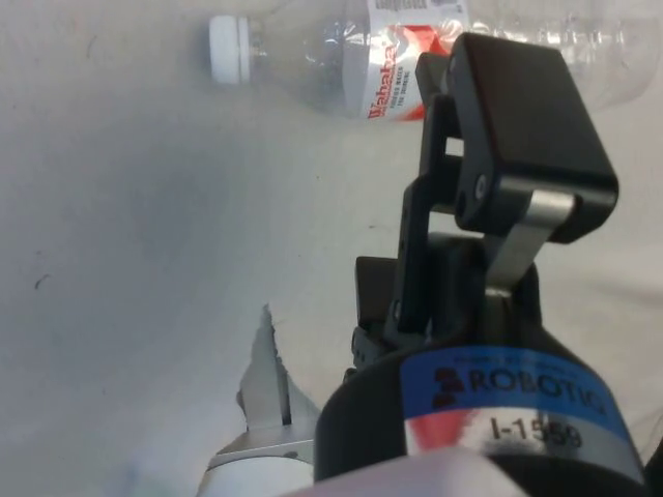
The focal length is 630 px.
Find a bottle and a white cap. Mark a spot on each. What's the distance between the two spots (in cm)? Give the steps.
Bottle: at (344, 56), depth ≈ 30.6 cm
White cap: at (229, 30), depth ≈ 29.9 cm
Offset in the image plane ≈ 5.5 cm
Depth offset = 30.6 − 29.9 = 0.7 cm
Straight-line distance = √(offset in the image plane² + depth offset²) = √(5.5² + 0.7²) = 5.5 cm
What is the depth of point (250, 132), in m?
0.38
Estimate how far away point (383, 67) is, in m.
0.30
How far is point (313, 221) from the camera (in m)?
0.43
